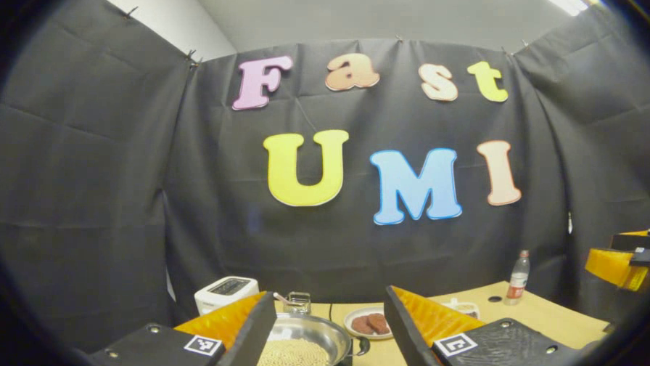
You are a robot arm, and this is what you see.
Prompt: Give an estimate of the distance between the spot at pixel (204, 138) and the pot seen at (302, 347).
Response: approximately 105 cm

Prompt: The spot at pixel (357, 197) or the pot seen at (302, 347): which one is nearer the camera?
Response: the pot seen at (302, 347)

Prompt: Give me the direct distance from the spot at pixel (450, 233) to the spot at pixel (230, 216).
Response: approximately 93 cm

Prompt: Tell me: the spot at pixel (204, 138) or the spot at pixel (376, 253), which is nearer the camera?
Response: the spot at pixel (376, 253)

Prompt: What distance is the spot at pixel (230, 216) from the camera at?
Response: approximately 93 cm

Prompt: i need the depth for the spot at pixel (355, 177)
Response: approximately 91 cm

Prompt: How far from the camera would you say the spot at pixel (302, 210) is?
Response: approximately 91 cm

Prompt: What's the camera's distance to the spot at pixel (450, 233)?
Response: approximately 84 cm

